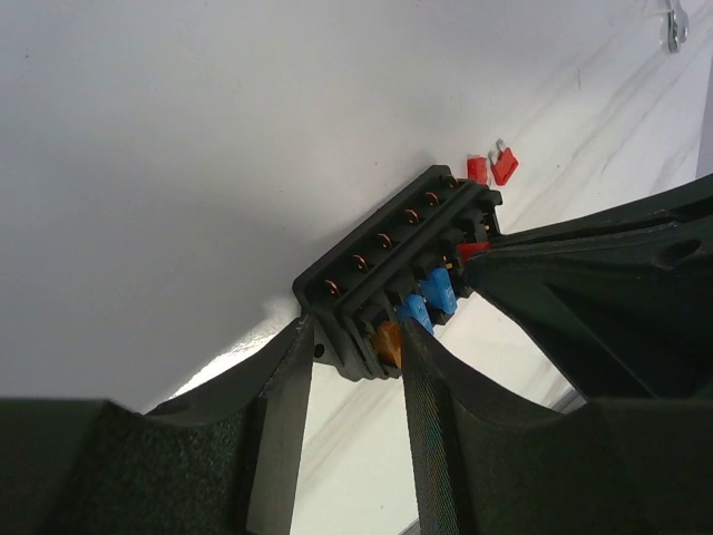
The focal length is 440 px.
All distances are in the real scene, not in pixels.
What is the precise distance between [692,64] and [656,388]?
19.11 inches

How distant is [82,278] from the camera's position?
0.375ft

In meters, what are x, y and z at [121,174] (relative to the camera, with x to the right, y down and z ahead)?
(-0.063, -0.026, 0.117)

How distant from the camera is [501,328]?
0.267m

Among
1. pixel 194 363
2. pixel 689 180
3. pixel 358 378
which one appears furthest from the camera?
pixel 689 180

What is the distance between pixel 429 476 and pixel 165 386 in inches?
3.34

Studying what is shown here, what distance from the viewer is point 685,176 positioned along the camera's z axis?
495 millimetres

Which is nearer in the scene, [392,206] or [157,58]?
[157,58]

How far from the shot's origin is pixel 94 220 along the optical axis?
0.114 meters

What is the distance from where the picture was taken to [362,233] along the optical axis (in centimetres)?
16.9

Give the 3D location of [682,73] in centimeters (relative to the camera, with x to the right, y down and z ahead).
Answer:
(32.2, -19.4, 42.6)

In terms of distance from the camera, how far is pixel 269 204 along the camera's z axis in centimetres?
14.8

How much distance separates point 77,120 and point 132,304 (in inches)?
1.97

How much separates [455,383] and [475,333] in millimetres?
164

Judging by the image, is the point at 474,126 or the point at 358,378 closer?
the point at 358,378

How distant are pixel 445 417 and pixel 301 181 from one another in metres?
0.100

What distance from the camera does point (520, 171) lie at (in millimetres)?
253

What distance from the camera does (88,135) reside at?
110 mm

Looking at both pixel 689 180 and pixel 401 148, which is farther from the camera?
pixel 689 180

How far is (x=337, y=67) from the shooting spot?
0.157 m

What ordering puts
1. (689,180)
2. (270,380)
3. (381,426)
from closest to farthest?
(270,380) < (381,426) < (689,180)

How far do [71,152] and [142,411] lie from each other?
0.076 m

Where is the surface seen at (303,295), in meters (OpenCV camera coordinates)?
(-0.018, 0.009, 0.154)
